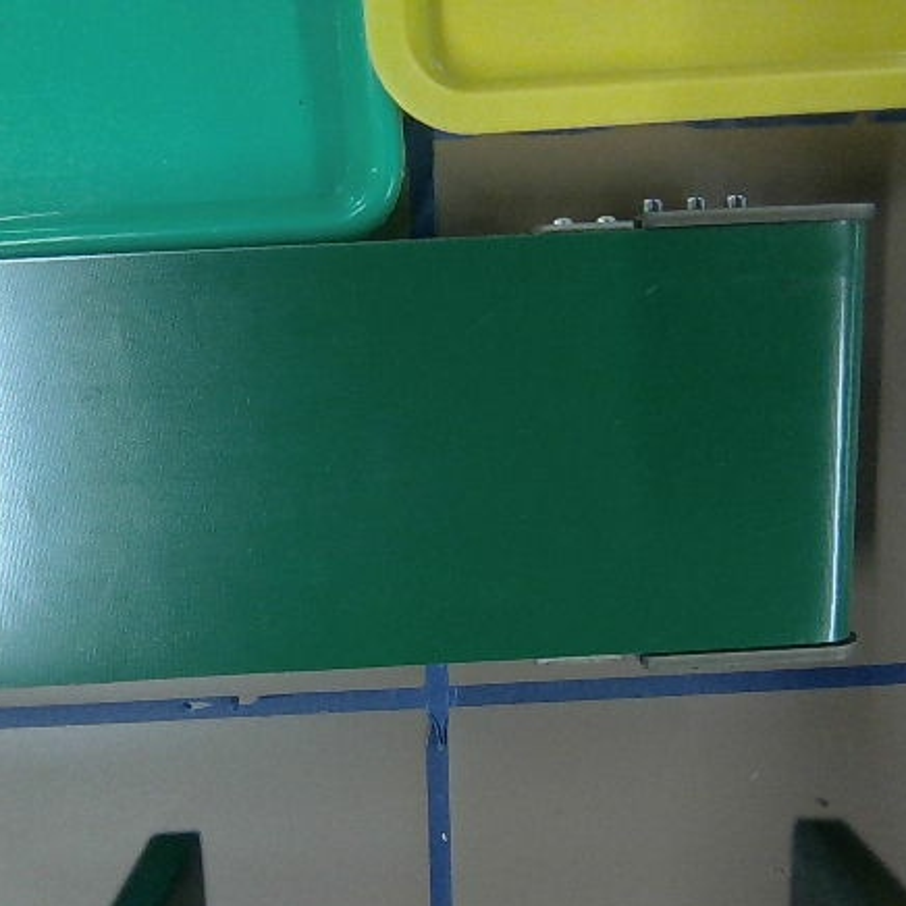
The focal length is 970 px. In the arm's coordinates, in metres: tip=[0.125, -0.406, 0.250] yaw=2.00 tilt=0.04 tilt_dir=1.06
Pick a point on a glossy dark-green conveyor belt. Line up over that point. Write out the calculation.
Glossy dark-green conveyor belt: pixel (38, 472)
Where the gripper would land: (442, 587)
Offset right in the picture ≈ -0.139 m
Offset up in the picture ≈ 0.045 m
Picture right, in the arm's axes = (cos(yaw), sin(yaw)) = (cos(2.00), sin(2.00)) = (-0.416, 0.909)
Picture up, in the arm's axes = (-sin(yaw), cos(yaw)) = (-0.909, -0.416)
Move = offset right × picture right + offset up × picture up = -0.139 × (-0.416, 0.909) + 0.045 × (-0.909, -0.416) = (0.017, -0.145) m
New position = tip + move = (0.125, -0.406) + (0.017, -0.145) = (0.142, -0.551) m
Distance to move = √(0.017² + (-0.145)²) = 0.146 m
Lined up before the move (within 0.02 m)? 0.146 ≥ 0.02, so no
